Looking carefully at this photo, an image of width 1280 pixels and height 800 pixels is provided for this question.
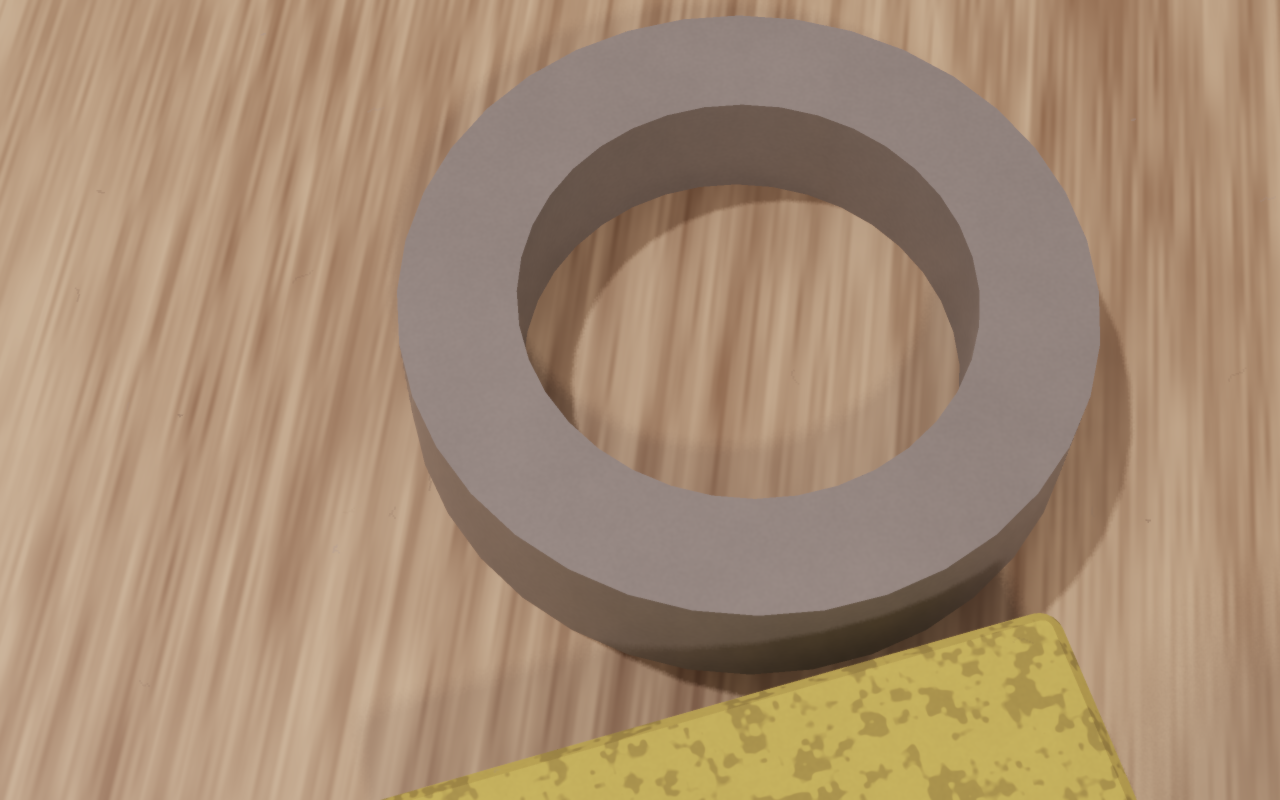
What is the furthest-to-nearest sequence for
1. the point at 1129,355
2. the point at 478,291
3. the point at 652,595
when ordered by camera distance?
the point at 1129,355
the point at 478,291
the point at 652,595

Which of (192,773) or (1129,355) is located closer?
(192,773)

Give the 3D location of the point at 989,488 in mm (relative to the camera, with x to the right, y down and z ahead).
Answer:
(54, 14, 326)

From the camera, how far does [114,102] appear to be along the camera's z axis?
0.391 metres

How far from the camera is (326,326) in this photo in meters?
0.368

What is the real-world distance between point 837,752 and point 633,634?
0.146ft

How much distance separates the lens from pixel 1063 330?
0.340 meters

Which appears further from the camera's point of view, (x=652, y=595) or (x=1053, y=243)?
(x=1053, y=243)

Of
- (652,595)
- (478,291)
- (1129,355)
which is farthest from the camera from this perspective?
(1129,355)

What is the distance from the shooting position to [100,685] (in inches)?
13.19

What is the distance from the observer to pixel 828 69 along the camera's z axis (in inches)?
14.39

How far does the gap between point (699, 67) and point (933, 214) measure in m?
0.048

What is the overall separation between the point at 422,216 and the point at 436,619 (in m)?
0.067

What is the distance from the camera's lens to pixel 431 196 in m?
0.352

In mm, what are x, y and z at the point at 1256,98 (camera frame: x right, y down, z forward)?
(116, -57, 393)

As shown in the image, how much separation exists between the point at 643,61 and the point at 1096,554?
11.5 cm

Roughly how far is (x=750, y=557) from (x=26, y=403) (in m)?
0.131

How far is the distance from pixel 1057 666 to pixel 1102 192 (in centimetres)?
11.1

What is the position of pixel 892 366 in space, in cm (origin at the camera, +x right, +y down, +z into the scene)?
(4.4, -0.6, 36.4)

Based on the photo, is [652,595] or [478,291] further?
[478,291]

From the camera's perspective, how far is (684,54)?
1.204 ft

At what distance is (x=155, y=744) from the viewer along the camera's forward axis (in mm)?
330

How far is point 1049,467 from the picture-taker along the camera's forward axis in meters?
0.328
